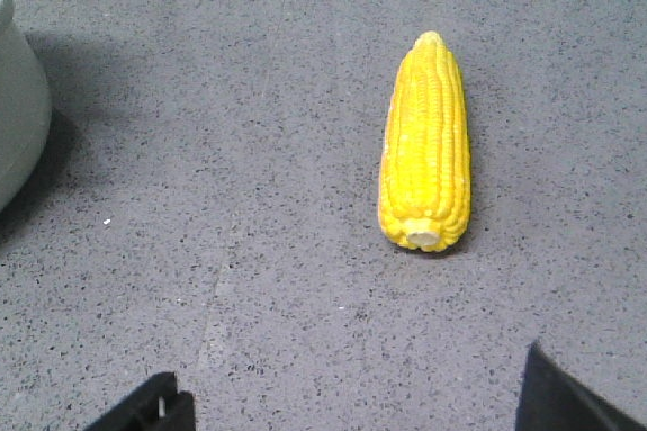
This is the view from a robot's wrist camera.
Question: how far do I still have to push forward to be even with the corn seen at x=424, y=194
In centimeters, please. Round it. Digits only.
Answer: 19

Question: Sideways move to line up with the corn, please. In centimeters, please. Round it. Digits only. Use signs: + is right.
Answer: 4

